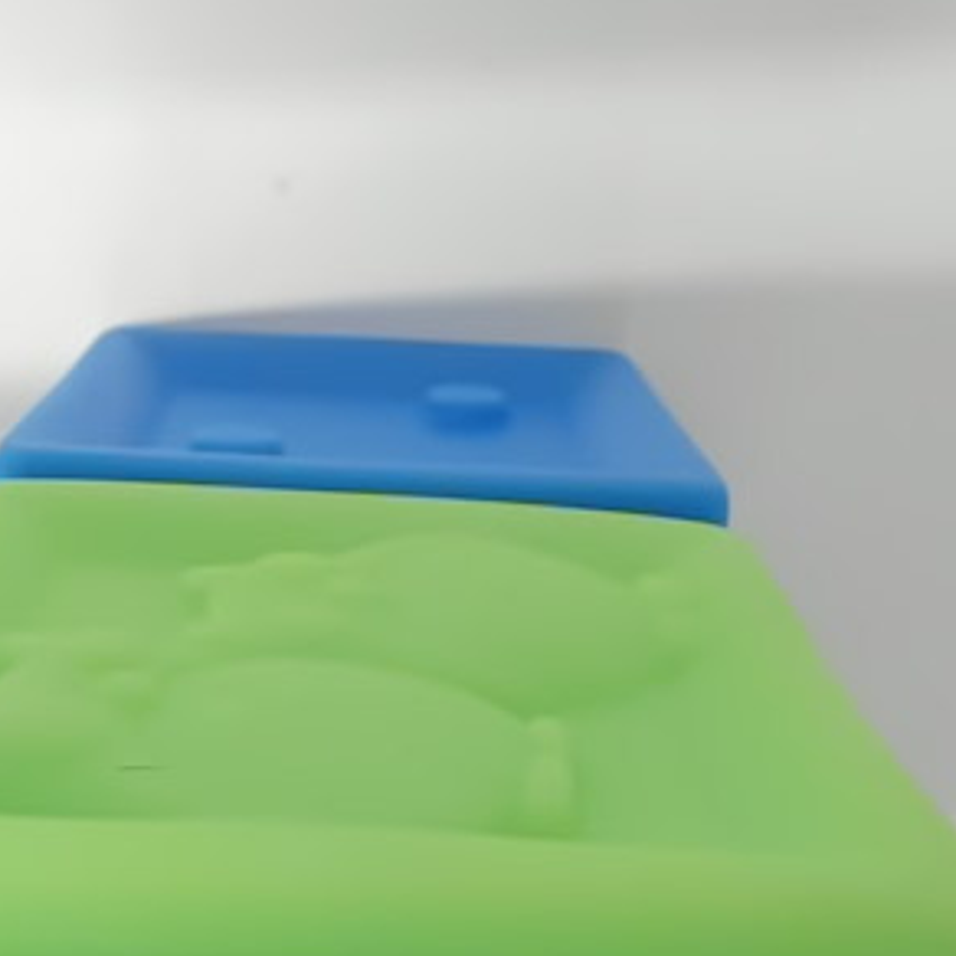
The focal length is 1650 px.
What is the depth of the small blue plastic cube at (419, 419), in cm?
13.9
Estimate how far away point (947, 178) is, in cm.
16.3
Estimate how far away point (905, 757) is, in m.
0.181
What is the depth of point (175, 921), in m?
0.072
